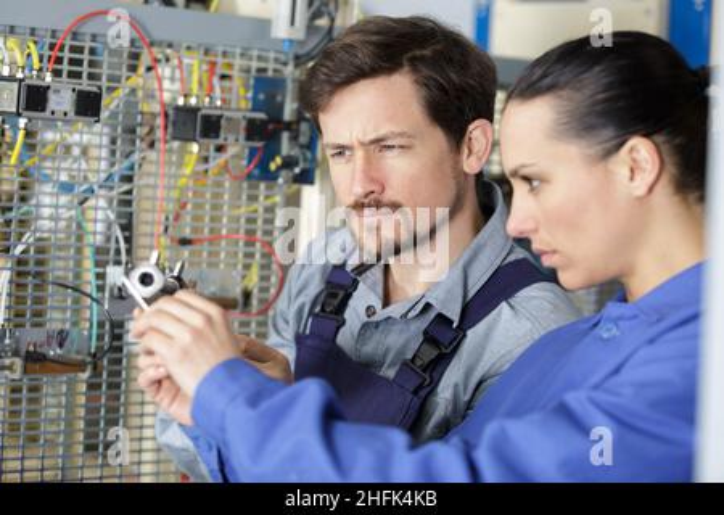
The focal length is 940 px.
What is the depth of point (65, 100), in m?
1.756
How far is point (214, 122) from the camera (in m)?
1.924
